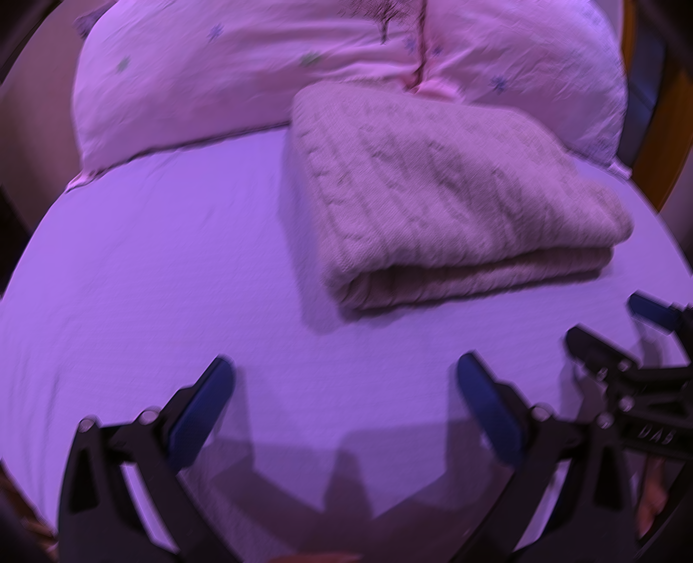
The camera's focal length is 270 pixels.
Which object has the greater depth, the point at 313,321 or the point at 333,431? point at 313,321
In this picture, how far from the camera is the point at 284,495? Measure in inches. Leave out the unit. 3.2
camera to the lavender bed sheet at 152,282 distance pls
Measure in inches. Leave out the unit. 5.5
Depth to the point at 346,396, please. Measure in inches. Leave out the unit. 4.2
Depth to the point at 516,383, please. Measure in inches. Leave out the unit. 4.2
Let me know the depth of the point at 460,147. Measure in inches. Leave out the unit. 4.5
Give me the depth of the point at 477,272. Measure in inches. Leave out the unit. 5.1
